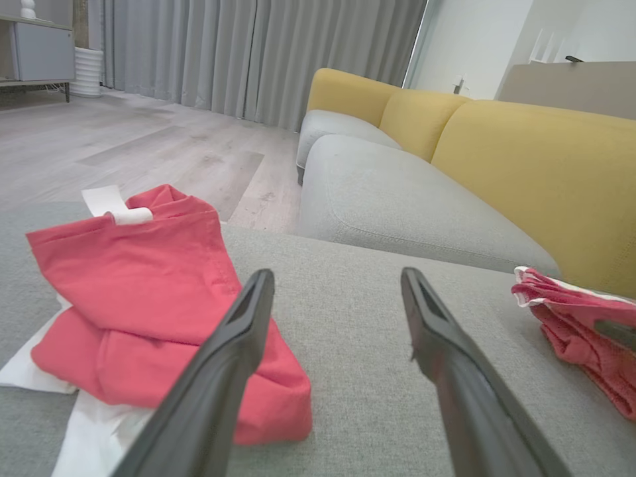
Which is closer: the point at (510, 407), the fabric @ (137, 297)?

the point at (510, 407)

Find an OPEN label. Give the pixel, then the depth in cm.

not in view

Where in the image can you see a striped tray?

not visible

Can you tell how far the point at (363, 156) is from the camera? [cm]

approximately 109.3cm

